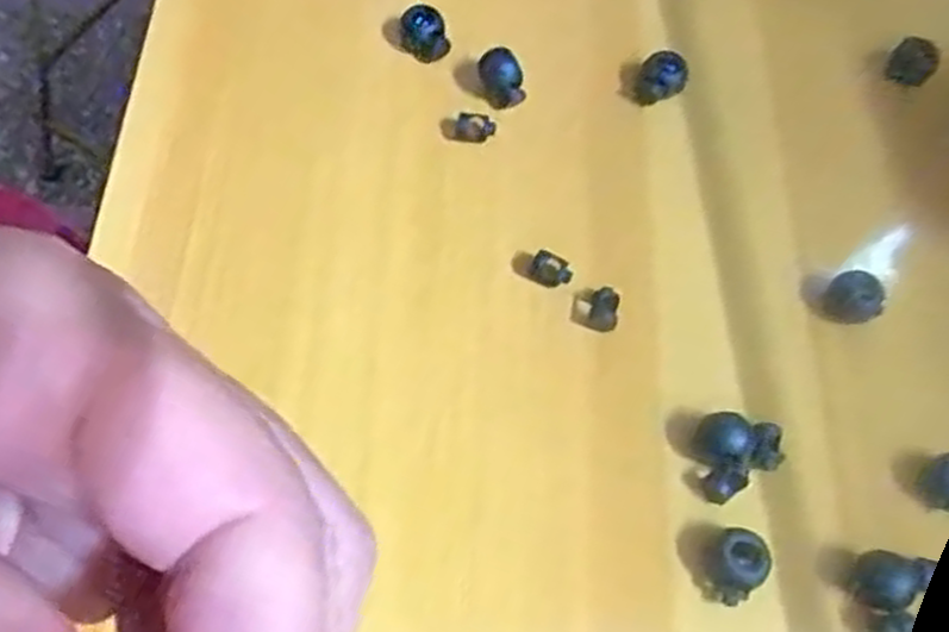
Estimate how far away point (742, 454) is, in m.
0.244
